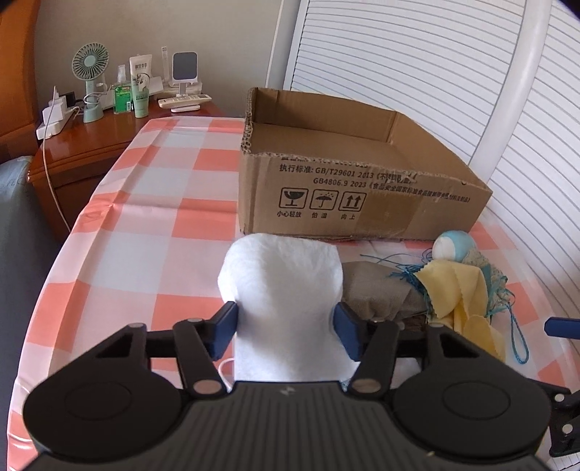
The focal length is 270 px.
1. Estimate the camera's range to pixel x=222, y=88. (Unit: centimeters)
84.5 cm
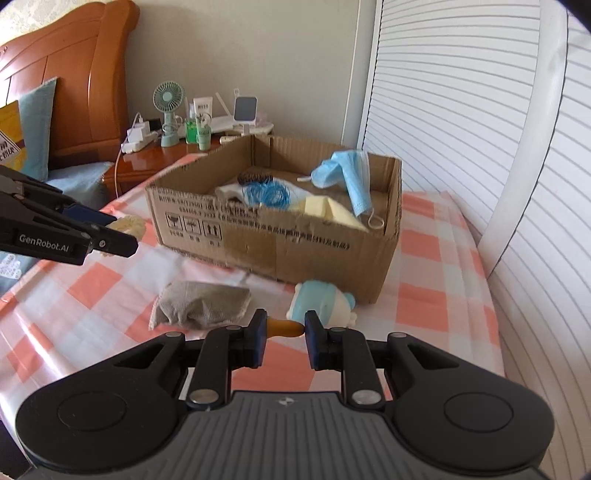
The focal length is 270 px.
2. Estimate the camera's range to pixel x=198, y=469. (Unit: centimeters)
3.5 cm
